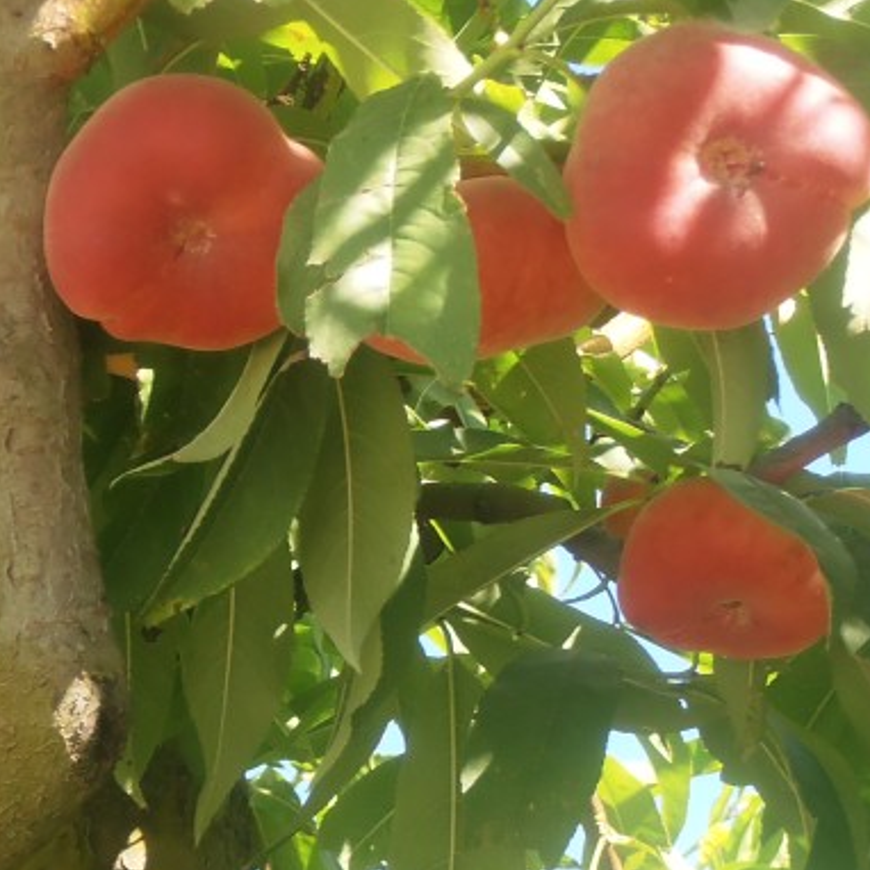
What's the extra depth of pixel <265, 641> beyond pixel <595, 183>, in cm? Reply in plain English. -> From the camera, pixel <265, 641> is more distant than pixel <595, 183> by 12.6 centimeters.
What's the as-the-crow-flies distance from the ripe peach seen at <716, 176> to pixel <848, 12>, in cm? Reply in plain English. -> From the ripe peach seen at <716, 176> to pixel <848, 12> it is 9.3 centimeters.
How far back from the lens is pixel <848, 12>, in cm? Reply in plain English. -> From the look of it, pixel <848, 12> is 84.5 centimeters from the camera.
